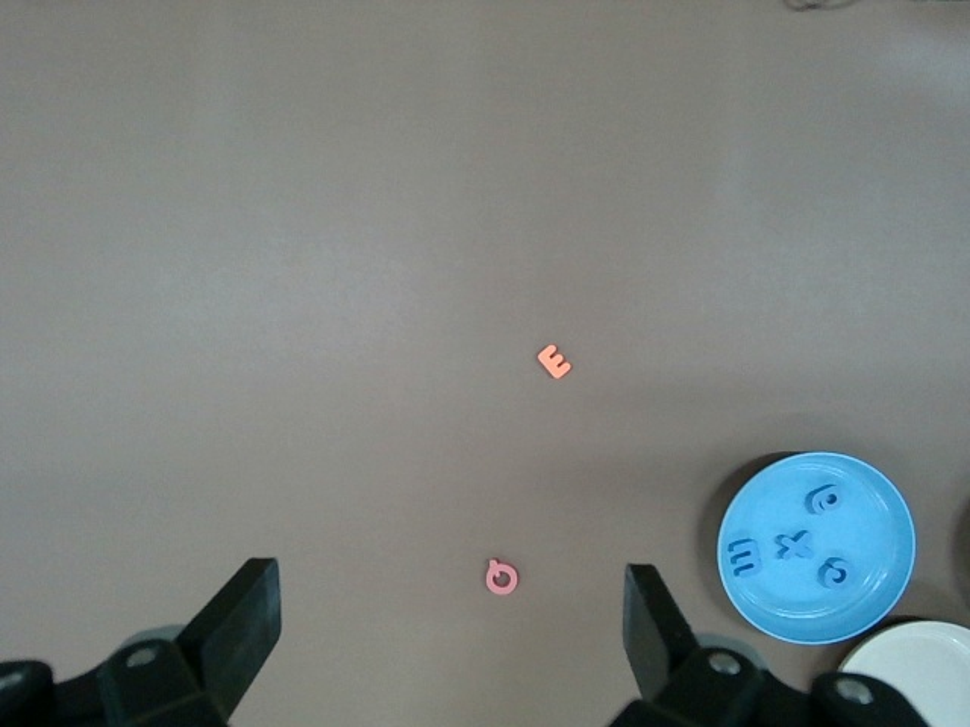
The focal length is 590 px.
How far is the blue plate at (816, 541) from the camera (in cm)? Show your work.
Actual span ≈ 19.2 cm
Opposite edges: (719, 548), (914, 548)
Span in pixels = 914 - 719 = 195 px
Depth = focal length × actual span / span in pixels = 590 × 19.2 / 195 = 58.1 cm
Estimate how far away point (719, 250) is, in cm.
59.3
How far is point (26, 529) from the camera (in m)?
0.618
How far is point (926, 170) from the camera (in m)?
0.586
